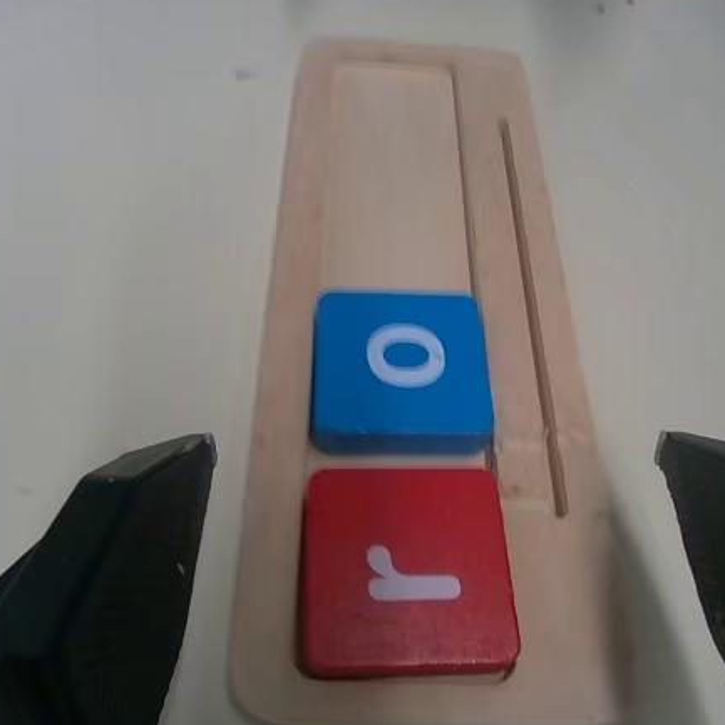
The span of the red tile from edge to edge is 3.2 cm.
